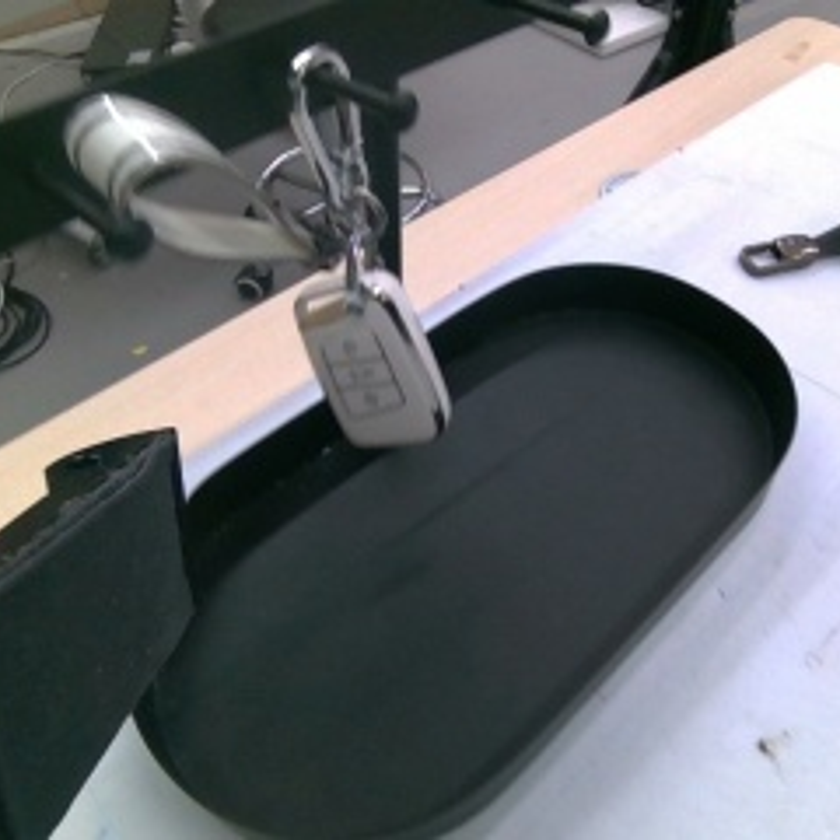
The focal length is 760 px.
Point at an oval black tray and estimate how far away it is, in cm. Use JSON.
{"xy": [432, 582], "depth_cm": 29.3}
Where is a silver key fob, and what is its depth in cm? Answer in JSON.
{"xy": [365, 341], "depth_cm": 24.1}
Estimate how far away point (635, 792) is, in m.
0.24
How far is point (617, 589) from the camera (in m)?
0.29
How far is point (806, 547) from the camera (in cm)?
30.6
